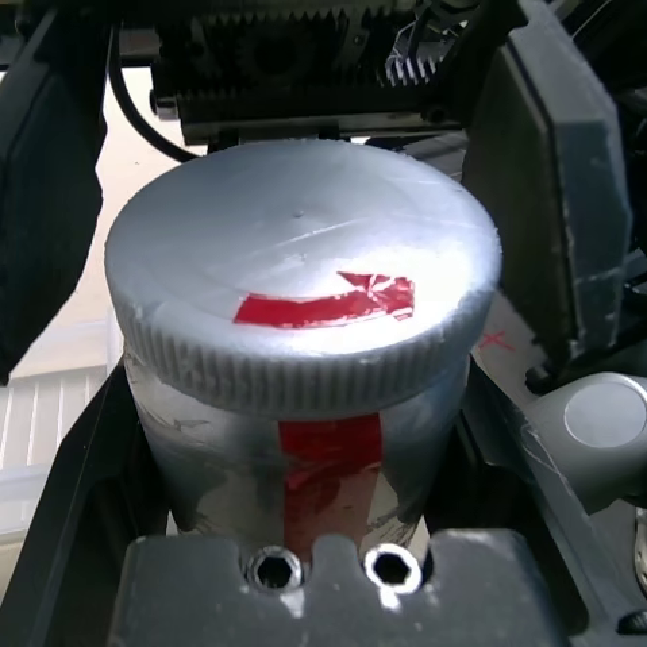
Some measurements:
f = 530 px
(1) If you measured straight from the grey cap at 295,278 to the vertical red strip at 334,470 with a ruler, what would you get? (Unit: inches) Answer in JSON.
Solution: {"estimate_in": 1.1}
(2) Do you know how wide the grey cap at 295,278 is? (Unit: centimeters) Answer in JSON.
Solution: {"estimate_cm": 5.6}
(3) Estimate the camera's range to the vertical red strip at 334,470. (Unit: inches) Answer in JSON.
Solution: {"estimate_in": 3.1}
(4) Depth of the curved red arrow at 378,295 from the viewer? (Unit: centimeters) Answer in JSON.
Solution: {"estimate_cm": 7.2}
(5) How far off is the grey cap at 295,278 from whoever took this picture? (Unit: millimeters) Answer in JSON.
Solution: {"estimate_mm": 75}
